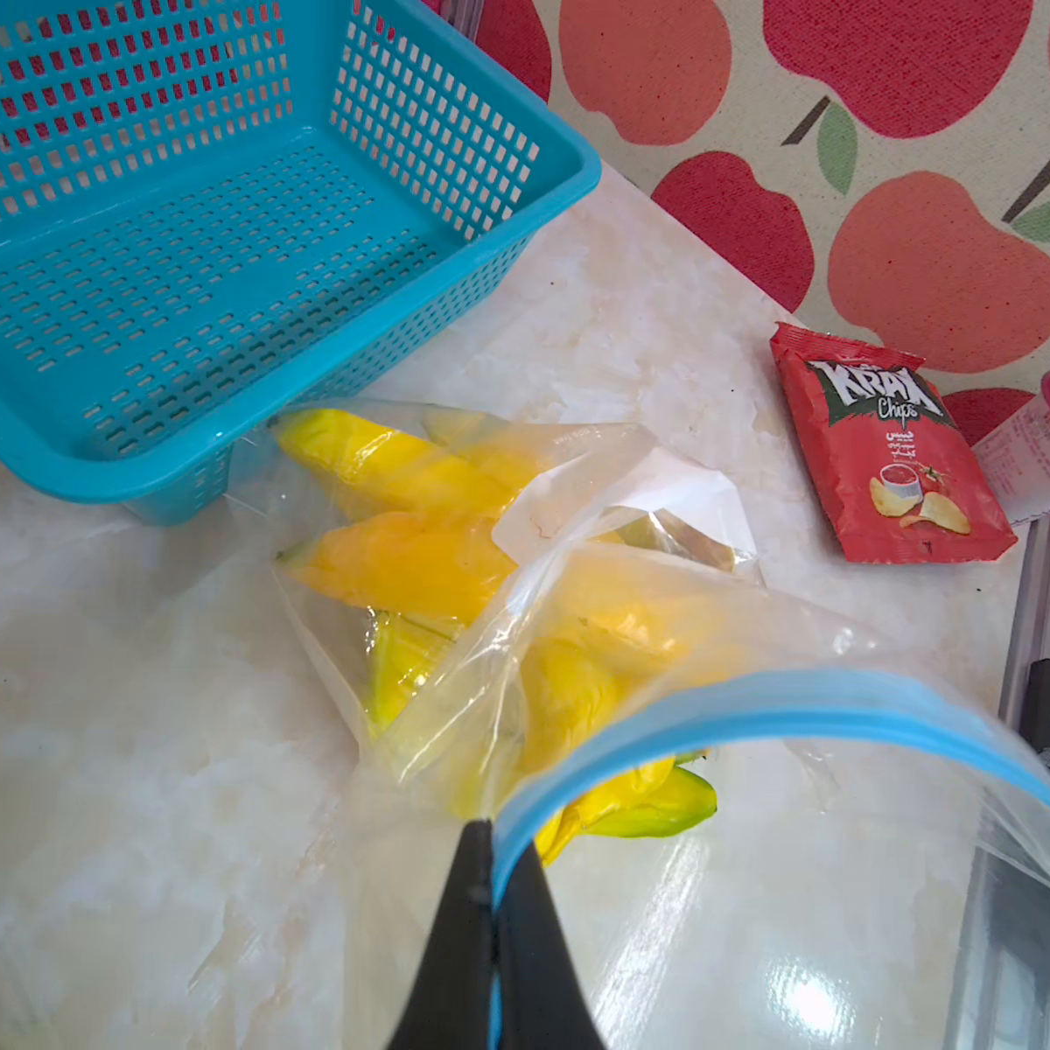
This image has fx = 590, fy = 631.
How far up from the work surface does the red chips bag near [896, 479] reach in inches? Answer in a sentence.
It stands 1.6 inches high.

